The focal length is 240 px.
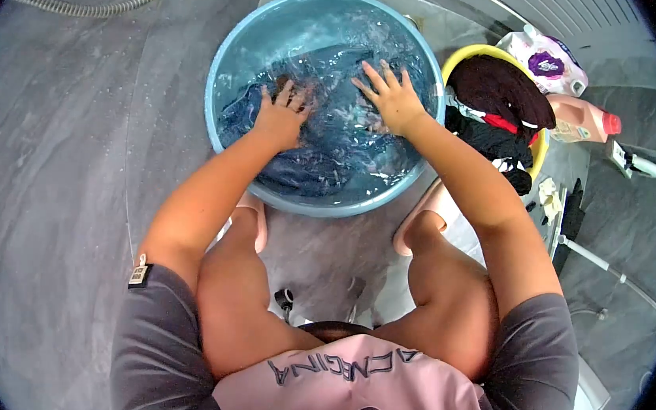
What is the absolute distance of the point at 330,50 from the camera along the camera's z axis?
1.302 ft

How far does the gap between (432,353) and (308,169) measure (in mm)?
356

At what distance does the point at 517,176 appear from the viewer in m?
0.443

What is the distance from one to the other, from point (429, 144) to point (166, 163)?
1.401 ft

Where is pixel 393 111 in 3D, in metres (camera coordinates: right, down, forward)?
(0.117, -0.166, 0.401)

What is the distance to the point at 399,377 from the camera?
0.177m

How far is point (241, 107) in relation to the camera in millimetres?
408

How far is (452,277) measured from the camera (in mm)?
280

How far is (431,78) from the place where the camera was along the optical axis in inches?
15.73

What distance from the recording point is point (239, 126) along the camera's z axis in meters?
0.415

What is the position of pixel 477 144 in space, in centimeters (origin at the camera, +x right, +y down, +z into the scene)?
(34.1, -13.5, 46.5)

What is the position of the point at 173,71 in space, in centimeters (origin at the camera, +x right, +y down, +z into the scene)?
(-23.8, -20.8, 28.0)

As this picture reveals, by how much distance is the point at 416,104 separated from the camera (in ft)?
1.257

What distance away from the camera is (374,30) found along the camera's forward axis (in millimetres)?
377
